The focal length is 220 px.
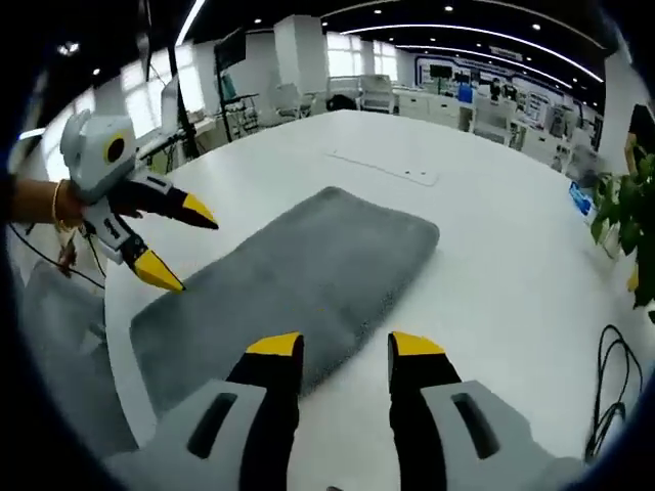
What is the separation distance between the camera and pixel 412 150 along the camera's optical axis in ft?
1.652

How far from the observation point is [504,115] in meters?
1.576

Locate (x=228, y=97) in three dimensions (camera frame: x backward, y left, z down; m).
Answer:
(-1.412, 0.958, -1.227)

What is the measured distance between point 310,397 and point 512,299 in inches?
9.08

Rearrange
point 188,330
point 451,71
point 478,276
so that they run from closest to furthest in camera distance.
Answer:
point 188,330 < point 478,276 < point 451,71

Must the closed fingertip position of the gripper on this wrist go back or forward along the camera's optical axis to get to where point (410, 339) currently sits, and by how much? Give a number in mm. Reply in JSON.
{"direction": "back", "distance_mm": 32}

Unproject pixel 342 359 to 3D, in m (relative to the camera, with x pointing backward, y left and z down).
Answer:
(-0.154, -0.003, 0.096)

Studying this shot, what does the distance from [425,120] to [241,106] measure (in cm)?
217.0

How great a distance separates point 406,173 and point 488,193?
0.172 meters

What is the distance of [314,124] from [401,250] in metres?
0.745

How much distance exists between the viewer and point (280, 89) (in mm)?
2902

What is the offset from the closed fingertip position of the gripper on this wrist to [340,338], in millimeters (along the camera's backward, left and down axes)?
(-36, 10, 26)

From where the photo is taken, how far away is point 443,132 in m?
0.676

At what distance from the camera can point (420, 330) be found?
17.5 centimetres

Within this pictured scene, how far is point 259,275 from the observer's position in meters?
0.215

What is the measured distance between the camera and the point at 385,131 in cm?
65.4

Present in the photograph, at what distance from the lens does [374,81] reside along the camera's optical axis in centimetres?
228.4

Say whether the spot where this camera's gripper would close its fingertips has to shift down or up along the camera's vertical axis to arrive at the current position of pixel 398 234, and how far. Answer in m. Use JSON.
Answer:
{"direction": "up", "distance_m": 0.060}

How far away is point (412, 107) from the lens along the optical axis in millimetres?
2225

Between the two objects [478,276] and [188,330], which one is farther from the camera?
[478,276]

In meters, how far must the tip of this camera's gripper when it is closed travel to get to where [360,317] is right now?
0.050

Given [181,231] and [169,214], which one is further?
[181,231]

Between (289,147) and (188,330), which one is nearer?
(188,330)

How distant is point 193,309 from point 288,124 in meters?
0.875

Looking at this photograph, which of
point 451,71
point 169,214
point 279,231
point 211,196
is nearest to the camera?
point 169,214

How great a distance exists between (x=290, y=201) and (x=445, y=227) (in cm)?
24.1

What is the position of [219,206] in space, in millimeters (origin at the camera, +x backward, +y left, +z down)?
(-352, 218, -60)
